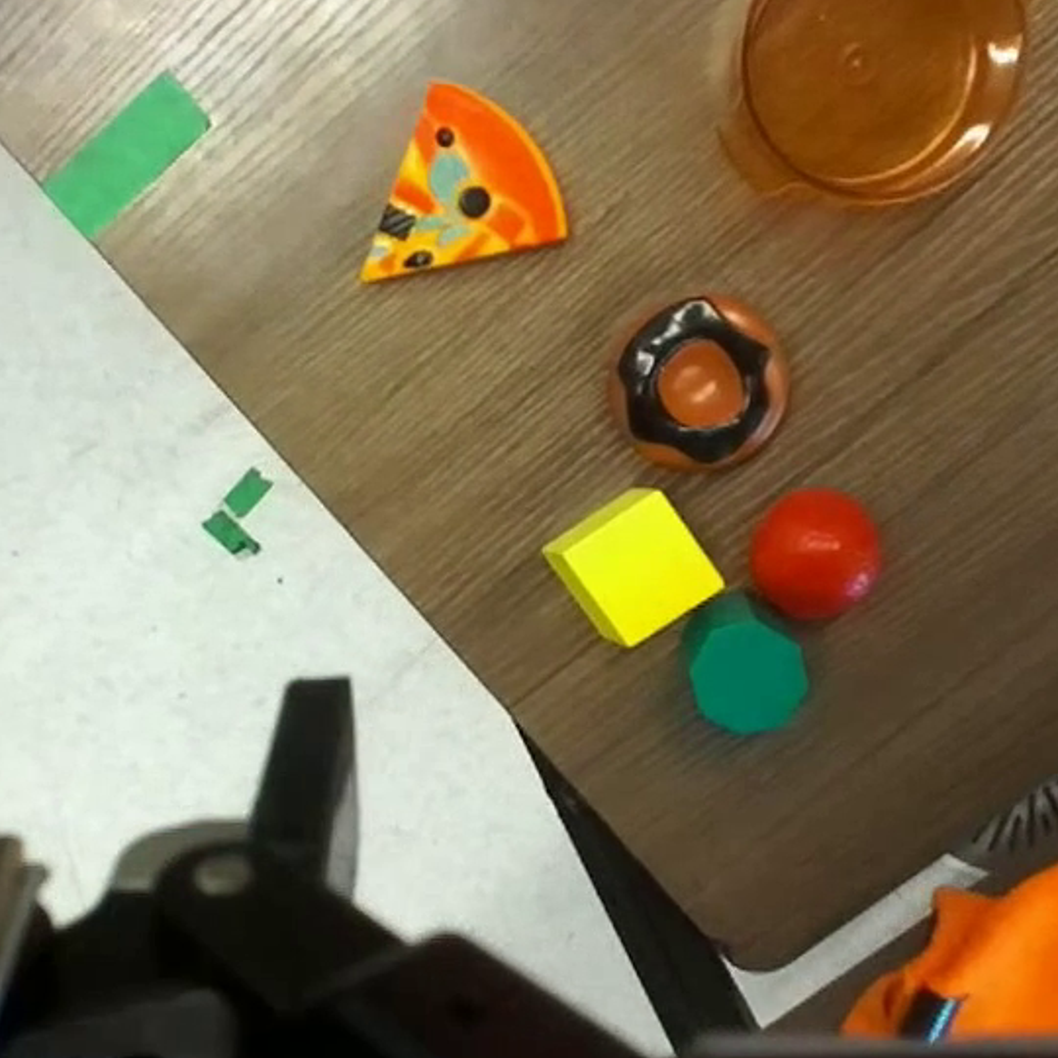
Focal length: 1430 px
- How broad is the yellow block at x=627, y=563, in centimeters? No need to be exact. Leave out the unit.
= 4
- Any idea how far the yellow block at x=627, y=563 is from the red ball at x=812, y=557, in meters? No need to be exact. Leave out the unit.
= 0.06
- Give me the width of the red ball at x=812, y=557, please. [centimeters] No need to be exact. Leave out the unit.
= 4
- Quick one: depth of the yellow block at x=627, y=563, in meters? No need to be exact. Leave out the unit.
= 0.48
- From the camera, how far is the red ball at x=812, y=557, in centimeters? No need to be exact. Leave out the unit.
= 47
